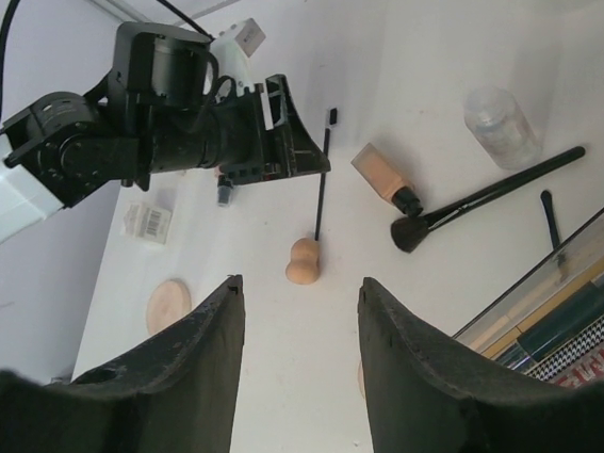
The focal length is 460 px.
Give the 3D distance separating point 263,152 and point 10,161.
About 20.7 centimetres apart.

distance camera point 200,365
8.2 centimetres or so.

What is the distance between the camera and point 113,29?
Around 92.4 centimetres.

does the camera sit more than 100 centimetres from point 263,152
No

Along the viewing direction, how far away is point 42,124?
It's 33.1 centimetres away.

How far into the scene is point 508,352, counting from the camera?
That's 24.7 centimetres.

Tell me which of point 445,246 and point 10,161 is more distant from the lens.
That's point 445,246.

